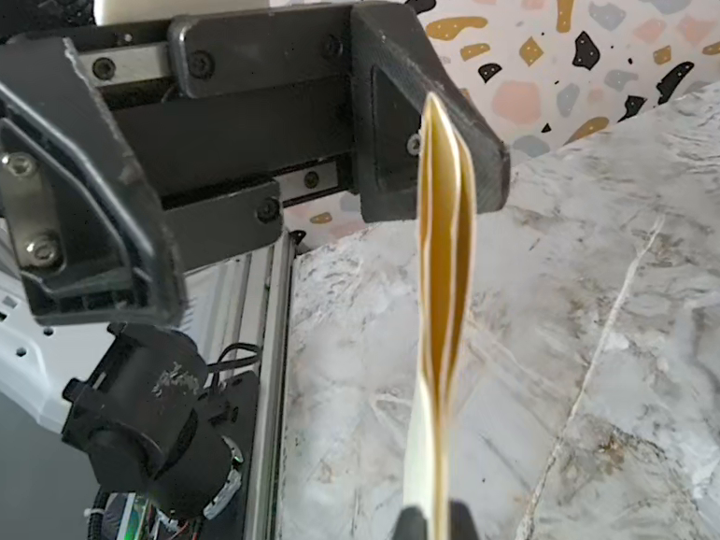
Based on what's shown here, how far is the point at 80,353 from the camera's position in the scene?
0.446 m

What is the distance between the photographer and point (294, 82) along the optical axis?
19.5 centimetres

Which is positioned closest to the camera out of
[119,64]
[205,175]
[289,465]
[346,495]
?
[119,64]

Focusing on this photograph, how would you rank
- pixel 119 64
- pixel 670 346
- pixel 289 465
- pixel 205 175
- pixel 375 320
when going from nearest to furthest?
pixel 119 64
pixel 205 175
pixel 670 346
pixel 289 465
pixel 375 320

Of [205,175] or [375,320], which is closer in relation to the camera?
[205,175]

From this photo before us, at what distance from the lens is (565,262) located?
21.25 inches

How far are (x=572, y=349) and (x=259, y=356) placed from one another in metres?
0.294

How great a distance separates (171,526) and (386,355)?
0.201 metres

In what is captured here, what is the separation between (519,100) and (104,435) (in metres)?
0.512

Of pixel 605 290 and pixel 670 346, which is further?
pixel 605 290

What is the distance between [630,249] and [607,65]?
0.860 ft

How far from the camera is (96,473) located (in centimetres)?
46.5

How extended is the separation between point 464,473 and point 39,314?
35.0cm

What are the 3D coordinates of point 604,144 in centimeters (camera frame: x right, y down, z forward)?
(25.8, -12.3, 62.6)

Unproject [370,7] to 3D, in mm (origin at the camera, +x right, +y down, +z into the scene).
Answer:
(4, -77, 189)

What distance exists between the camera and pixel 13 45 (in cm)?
14.9

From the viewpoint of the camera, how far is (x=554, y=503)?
1.354ft

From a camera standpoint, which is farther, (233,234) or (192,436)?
(192,436)

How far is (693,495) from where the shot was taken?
37.5cm

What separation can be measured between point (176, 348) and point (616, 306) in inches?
13.09

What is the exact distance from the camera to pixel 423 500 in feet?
0.314

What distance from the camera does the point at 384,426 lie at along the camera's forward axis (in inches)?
20.19

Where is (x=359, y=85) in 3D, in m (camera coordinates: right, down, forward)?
(0.000, -0.056, 0.197)
